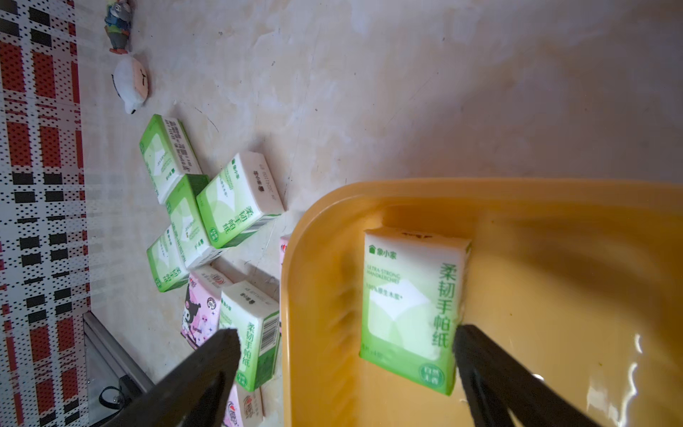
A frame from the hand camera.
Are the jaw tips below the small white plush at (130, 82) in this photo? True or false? True
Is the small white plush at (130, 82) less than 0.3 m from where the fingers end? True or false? False
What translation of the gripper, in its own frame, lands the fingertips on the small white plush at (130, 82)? 0.252 m left, then 0.089 m up, then 0.250 m forward
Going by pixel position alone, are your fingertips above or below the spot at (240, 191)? Below
